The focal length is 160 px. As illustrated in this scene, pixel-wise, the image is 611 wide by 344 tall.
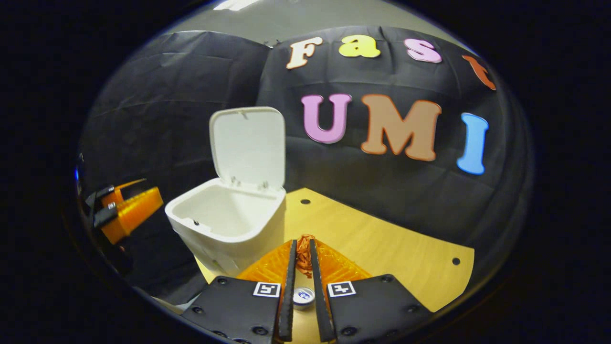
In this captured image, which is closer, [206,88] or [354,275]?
[354,275]

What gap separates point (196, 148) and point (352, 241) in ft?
4.02

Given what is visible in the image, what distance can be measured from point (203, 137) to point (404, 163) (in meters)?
1.28

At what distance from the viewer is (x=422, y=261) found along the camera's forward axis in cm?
42.5

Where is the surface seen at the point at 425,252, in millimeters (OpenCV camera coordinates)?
(528, 320, 463)

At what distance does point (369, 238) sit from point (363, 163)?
41.9 centimetres

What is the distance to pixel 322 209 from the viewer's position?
807 mm

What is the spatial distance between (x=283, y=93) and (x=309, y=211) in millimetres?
892

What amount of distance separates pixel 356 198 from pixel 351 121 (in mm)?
473

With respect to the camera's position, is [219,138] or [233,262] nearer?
[233,262]

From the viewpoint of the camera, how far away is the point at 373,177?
75.0 cm

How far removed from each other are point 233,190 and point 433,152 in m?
0.80

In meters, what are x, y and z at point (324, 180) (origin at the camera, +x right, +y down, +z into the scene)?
(0.128, -0.051, 0.944)

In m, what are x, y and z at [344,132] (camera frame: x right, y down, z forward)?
(0.218, -0.331, 0.769)

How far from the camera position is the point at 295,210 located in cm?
78.2

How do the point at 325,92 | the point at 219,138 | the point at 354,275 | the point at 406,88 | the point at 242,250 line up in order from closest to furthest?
1. the point at 354,275
2. the point at 242,250
3. the point at 219,138
4. the point at 406,88
5. the point at 325,92

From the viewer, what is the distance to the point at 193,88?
2.442 ft

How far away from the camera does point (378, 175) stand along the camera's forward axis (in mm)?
729

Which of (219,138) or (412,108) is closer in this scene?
(219,138)

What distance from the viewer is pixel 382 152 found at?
680 millimetres

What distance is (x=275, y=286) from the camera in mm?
68

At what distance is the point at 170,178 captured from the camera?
934 mm

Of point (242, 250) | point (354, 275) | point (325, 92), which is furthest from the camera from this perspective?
point (325, 92)
